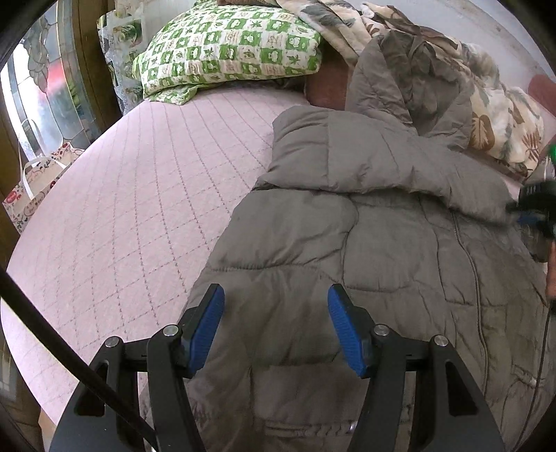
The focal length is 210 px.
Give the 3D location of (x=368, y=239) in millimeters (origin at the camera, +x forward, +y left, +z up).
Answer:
(163, -74, -6)

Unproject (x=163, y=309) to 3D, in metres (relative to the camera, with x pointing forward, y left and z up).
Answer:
(0.152, 0.095, -0.065)

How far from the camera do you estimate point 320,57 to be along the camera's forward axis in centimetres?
33.3

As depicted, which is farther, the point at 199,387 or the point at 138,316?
the point at 138,316

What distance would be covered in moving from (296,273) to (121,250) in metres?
0.185

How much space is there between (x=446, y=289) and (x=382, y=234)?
78 millimetres

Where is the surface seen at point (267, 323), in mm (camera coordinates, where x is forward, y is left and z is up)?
(123, 6, -56)

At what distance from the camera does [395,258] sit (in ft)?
0.496

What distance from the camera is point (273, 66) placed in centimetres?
34.9

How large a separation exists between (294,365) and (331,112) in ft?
0.969

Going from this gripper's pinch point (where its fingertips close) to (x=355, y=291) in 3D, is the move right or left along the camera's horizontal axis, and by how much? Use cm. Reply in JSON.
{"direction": "right", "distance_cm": 5.4}

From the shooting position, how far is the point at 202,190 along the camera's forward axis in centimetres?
24.0

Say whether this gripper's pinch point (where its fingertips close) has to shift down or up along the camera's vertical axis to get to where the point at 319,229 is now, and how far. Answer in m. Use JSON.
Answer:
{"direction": "up", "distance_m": 0.037}

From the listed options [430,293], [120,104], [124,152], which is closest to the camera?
[430,293]

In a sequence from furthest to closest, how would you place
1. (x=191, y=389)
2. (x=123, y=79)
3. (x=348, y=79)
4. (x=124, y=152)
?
(x=123, y=79) → (x=348, y=79) → (x=124, y=152) → (x=191, y=389)

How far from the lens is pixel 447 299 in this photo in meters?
0.129

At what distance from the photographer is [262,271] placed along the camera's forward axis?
0.464ft

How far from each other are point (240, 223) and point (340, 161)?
10.9 centimetres

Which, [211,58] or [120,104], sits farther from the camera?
[120,104]

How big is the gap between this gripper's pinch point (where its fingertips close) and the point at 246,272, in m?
0.023

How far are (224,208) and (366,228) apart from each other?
143 mm

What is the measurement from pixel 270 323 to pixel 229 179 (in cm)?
18.5

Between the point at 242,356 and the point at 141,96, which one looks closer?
the point at 242,356

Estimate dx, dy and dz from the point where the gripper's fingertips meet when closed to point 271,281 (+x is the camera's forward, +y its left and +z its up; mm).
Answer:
(8, 3, 3)

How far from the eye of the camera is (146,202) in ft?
0.748

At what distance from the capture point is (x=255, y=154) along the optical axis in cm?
28.8

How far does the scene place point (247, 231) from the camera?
16.0cm
